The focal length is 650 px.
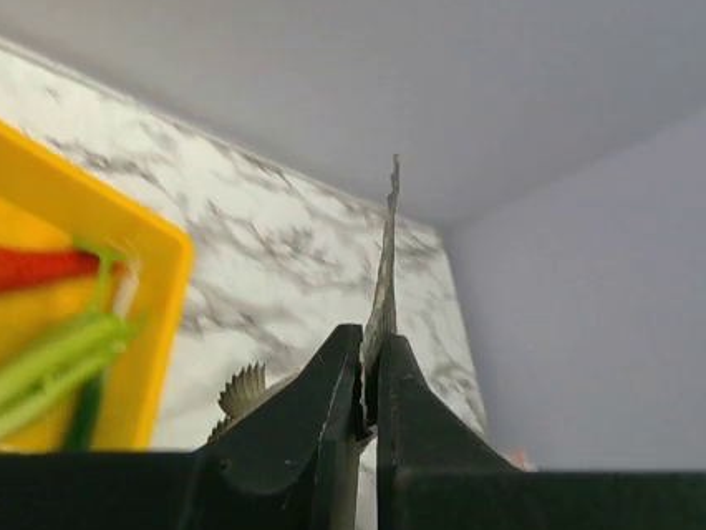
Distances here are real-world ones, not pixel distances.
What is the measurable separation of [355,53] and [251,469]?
0.61 metres

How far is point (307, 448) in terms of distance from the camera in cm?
8.1

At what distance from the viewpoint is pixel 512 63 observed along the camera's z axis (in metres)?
0.69

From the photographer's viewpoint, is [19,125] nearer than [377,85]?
Yes

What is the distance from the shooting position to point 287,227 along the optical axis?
74.4cm

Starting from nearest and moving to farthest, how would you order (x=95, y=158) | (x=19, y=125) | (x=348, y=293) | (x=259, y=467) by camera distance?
1. (x=259, y=467)
2. (x=19, y=125)
3. (x=95, y=158)
4. (x=348, y=293)

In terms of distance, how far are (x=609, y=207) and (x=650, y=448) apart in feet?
1.08

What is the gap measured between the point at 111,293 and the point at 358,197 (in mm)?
427

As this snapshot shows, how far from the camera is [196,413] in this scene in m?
0.55

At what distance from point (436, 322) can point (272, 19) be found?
491 millimetres

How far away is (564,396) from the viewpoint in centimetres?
88.2

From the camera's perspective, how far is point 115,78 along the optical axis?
0.62m

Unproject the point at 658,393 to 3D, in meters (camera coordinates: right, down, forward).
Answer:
(0.392, 0.165, 0.804)

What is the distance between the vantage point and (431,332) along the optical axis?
2.936 feet

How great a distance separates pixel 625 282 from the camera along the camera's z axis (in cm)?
85.9

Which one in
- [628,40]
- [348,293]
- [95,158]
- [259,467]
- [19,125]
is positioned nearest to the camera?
[259,467]

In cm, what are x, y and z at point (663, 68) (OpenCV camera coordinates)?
(36.6, -23.1, 73.8)

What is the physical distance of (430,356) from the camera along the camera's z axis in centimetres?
86.8

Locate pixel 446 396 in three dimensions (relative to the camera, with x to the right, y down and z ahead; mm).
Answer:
(126, 176, 862)

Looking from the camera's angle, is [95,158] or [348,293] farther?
[348,293]

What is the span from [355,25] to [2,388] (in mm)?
418

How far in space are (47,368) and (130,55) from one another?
12.16 inches

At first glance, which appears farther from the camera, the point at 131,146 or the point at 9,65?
the point at 131,146
